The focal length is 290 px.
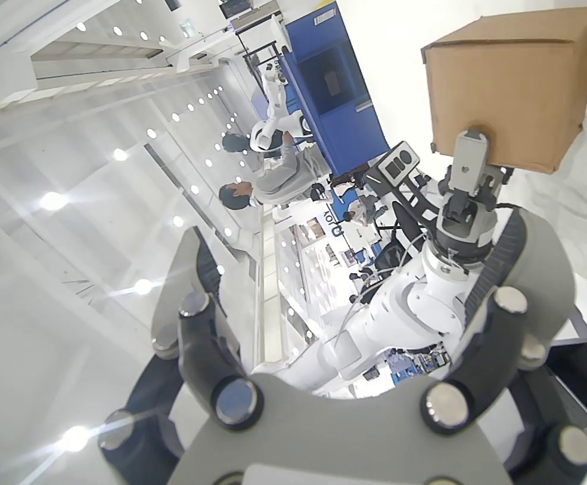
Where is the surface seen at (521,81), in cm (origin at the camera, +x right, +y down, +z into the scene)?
(14.7, -10.2, 15.1)

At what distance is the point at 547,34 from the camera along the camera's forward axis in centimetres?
13.3

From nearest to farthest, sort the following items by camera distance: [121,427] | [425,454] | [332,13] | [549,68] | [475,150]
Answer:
[425,454] < [121,427] < [549,68] < [475,150] < [332,13]

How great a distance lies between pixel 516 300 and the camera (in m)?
0.067

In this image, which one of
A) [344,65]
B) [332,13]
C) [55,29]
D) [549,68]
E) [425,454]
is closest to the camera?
[425,454]

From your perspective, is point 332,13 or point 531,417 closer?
point 531,417

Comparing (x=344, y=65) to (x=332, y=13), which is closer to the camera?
(x=332, y=13)

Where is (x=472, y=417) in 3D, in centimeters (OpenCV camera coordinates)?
(3.7, 3.6, 5.6)

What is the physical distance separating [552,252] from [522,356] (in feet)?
0.103

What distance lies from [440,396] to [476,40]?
21.6 cm

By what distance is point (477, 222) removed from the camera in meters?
0.222

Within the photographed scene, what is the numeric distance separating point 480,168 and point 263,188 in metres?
2.010

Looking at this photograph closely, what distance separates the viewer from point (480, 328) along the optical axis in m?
0.068

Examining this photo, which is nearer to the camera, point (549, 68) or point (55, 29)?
point (549, 68)

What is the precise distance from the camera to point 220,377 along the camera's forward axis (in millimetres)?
74

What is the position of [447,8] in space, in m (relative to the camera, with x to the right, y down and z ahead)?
(0.169, -0.257, 0.261)

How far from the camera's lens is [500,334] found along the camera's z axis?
0.212 feet

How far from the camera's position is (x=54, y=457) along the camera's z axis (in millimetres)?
2968

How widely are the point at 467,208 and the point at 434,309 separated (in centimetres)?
15.7

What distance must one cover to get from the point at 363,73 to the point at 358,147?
2.634ft

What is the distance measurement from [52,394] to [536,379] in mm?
4289

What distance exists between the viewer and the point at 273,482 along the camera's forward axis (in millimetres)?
51

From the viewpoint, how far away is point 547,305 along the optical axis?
69mm
